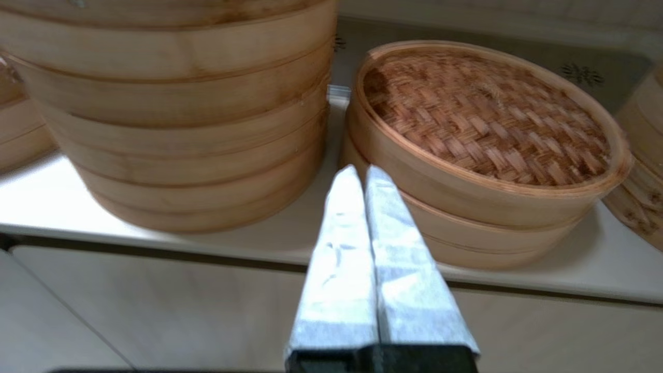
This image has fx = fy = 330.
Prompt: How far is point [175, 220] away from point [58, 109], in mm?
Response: 127 mm.

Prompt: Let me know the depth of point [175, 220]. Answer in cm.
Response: 31.5 cm.

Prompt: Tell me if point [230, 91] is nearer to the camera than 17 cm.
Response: No.

